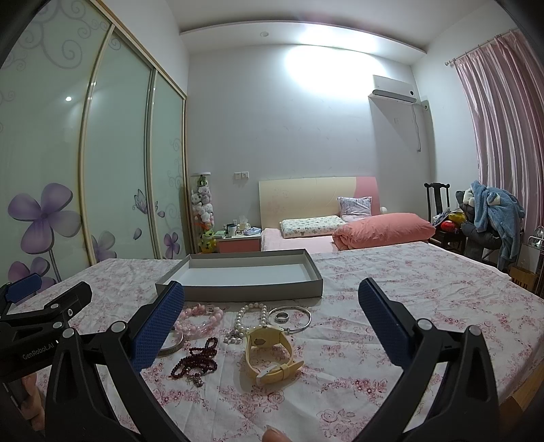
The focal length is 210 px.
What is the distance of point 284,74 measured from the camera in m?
2.290

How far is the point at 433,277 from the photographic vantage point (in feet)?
1.153

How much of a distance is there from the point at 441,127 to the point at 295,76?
7.359ft

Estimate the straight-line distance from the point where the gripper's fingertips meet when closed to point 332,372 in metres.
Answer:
0.158

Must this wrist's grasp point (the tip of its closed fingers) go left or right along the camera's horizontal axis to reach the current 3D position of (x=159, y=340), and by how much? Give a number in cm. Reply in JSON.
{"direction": "left", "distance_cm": 5.1}

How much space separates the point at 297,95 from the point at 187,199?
1.899 meters

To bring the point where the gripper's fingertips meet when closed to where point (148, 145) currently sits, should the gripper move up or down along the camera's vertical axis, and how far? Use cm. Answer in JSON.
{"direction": "up", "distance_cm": 69.1}

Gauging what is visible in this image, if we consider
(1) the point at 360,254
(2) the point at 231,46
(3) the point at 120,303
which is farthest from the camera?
(2) the point at 231,46

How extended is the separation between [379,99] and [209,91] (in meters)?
2.358

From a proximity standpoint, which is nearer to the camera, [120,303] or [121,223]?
[120,303]

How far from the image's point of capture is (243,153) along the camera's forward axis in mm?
2415

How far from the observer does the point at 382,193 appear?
8.201 feet

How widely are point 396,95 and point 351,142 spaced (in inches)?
44.43

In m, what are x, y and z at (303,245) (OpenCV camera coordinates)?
(0.265, 0.211, 1.775)

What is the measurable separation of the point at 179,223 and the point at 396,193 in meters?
2.777

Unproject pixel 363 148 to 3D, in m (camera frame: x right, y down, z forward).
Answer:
(1.196, -0.947, 2.434)

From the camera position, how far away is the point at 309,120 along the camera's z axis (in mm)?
2381

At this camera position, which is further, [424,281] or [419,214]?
[419,214]

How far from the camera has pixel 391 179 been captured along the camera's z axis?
2484mm

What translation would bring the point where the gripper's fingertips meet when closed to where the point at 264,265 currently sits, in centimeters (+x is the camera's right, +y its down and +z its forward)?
(-2.0, 8.2, 42.1)

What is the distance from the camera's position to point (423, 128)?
2.406 metres

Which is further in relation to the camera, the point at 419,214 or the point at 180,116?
the point at 419,214

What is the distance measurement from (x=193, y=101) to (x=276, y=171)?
4.815ft

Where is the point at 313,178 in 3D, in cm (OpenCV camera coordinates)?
(49.4, -49.7, 240.8)

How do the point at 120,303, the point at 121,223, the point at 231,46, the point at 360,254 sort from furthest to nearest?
1. the point at 231,46
2. the point at 121,223
3. the point at 360,254
4. the point at 120,303

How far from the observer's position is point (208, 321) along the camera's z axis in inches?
11.56

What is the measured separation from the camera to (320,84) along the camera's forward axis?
2.316m
